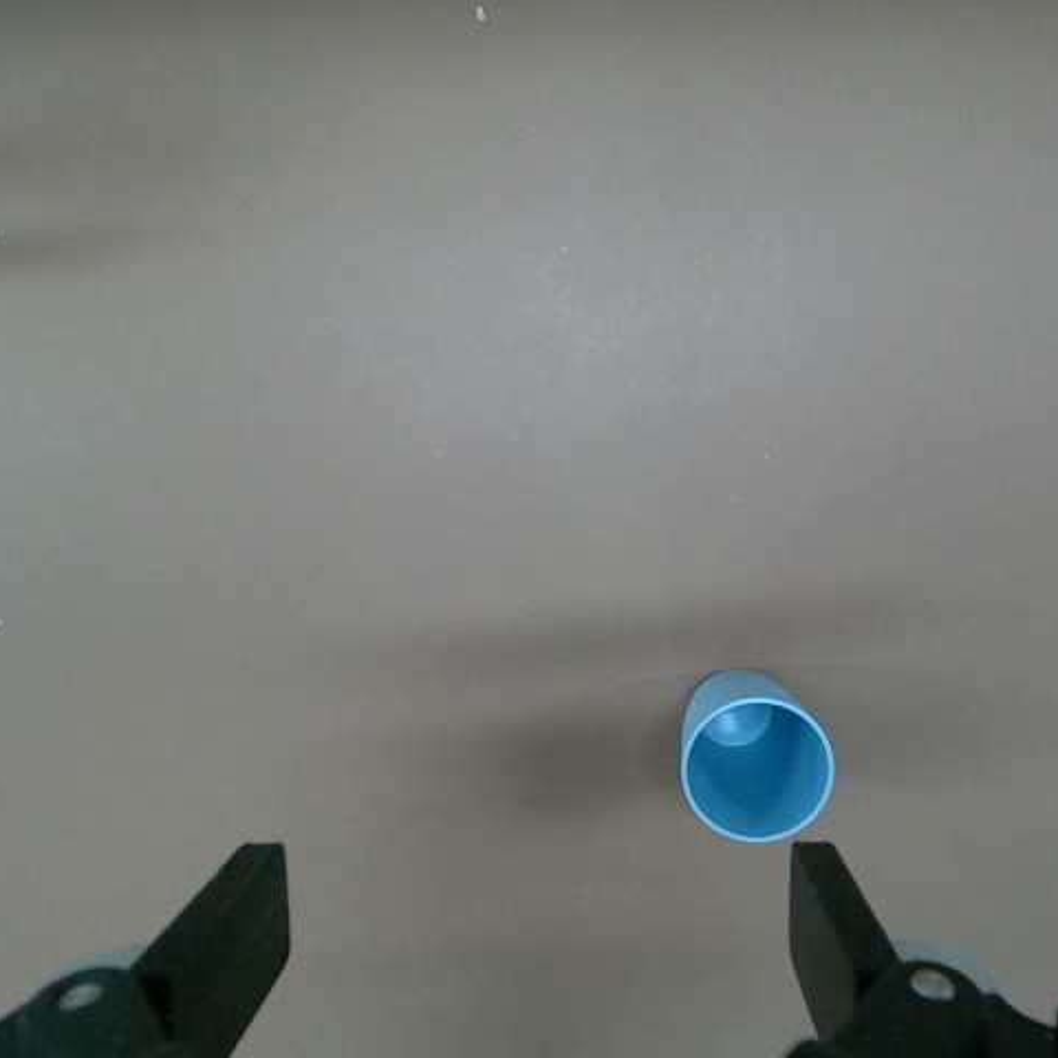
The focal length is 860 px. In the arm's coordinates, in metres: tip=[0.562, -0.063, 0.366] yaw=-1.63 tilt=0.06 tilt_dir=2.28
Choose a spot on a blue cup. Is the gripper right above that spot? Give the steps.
Blue cup: at (757, 759)
Where the gripper would land: (606, 559)
Error right in the picture ≈ 0.090 m
Error up in the picture ≈ -0.123 m
Picture right, in the arm's axes = (cos(yaw), sin(yaw)) = (cos(-1.63), sin(-1.63)) = (-0.059, -0.998)
Picture up, in the arm's axes = (-sin(yaw), cos(yaw)) = (0.998, -0.059)
Move = error right * picture right + error up * picture up = 0.090 * (-0.059, -0.998) + (-0.123) * (0.998, -0.059) = (-0.128, -0.083) m
Goal = tip + move = (0.562, -0.063) + (-0.128, -0.083) = (0.434, -0.146) m
Length of the move = sqrt((-0.128)^2 + (-0.083)^2) = 0.153 m
Lined up (within 0.02 m)? 0.153 >= 0.02, so no
